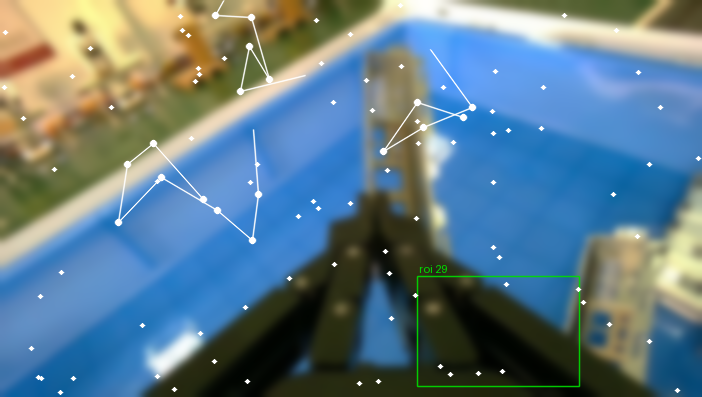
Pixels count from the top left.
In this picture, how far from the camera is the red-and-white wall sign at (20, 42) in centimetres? 377.7 centimetres
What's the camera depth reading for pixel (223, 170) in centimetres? 29.0 centimetres
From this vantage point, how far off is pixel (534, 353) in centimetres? 8.2 centimetres
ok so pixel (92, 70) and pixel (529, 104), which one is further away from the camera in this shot Pixel (92, 70)
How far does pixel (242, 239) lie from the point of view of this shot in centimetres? 29.6 centimetres
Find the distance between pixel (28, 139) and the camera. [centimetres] 377.1 centimetres
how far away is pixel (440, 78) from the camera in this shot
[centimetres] 37.2 centimetres
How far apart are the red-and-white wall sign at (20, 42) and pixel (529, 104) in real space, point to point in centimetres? 528.1 centimetres
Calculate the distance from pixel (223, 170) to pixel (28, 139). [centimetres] 484.9 centimetres
